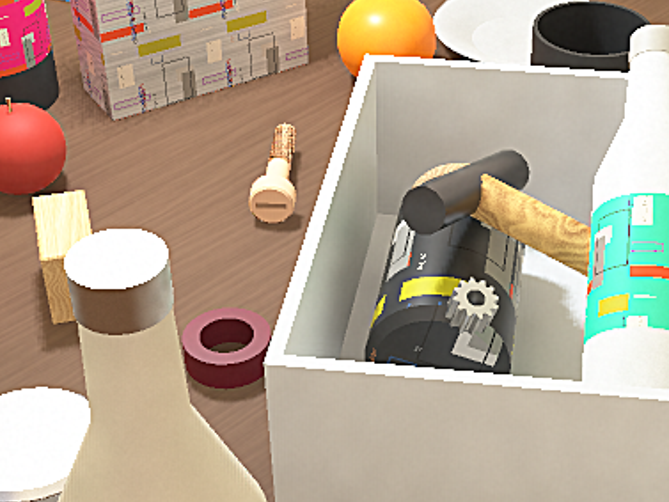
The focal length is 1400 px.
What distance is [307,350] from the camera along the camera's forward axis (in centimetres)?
72.3

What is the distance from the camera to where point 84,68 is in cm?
108.2

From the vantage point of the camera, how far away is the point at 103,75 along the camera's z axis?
1.044m

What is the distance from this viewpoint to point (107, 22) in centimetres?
101.6

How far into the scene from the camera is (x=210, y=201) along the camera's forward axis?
38.34 inches

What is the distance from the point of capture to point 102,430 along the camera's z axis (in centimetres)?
44.2

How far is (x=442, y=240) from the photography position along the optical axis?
78.8 centimetres
